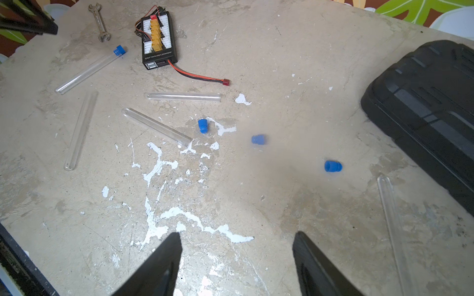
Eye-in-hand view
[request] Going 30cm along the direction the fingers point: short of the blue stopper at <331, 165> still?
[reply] no
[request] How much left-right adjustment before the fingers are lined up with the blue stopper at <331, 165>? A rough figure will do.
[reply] right by 14cm
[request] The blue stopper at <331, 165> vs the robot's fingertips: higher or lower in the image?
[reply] higher
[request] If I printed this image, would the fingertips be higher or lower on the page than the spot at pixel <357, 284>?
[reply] higher
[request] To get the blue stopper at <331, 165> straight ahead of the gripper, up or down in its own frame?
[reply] down
